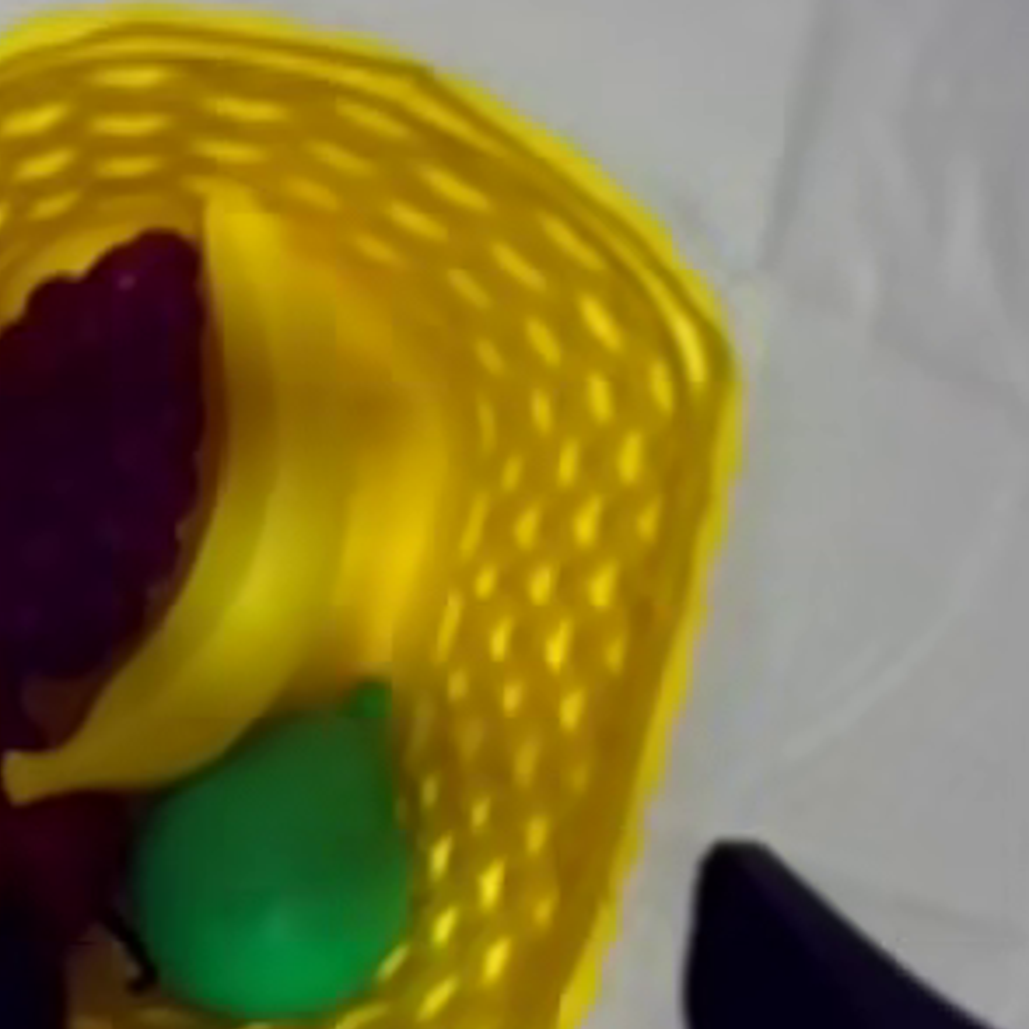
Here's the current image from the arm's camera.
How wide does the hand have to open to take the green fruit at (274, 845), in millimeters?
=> 61 millimeters.
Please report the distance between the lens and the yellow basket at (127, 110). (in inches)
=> 10.4 inches.
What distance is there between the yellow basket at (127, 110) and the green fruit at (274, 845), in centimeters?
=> 15.9 centimeters.
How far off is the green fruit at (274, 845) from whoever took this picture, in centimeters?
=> 28.8 centimeters.
